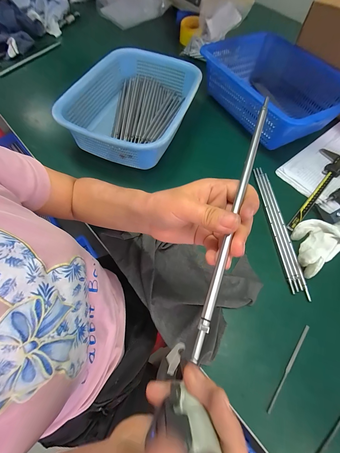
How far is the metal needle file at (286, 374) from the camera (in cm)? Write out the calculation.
Opposite edges: (307, 325), (267, 413)
Physical size ≈ 14.3 cm
Size in pixels = √((307 − 267)² + (413 − 325)²) = 97 px
Focal length ≈ 200 px
Depth = focal length × physical size / size in pixels = 200 × 14.3 / 97 = 29.5 cm
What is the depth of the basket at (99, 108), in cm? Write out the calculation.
Opposite edges: (148, 51), (96, 156)
Physical size ≈ 27.6 cm
Size in pixels = √((148 − 96)² + (156 − 51)²) = 117 px
Depth = focal length × physical size / size in pixels = 200 × 27.6 / 117 = 47.2 cm
